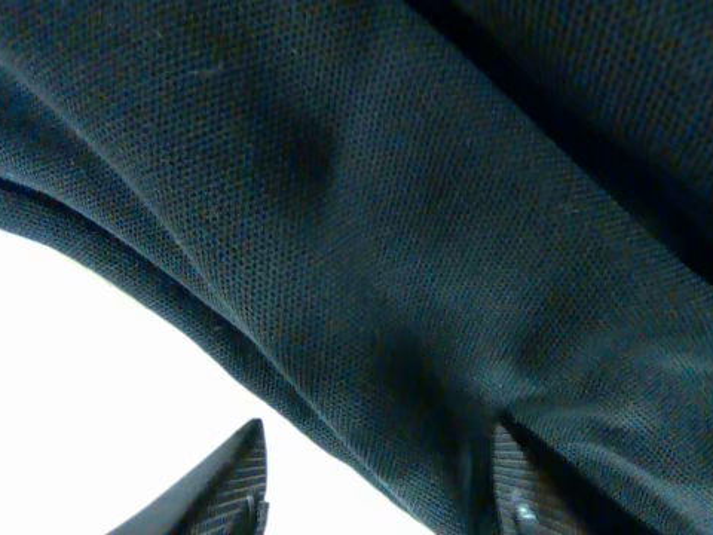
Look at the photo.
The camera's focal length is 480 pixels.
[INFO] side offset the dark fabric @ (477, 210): 0.6 inches to the right
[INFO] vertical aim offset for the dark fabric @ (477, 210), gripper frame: 1.8 inches up
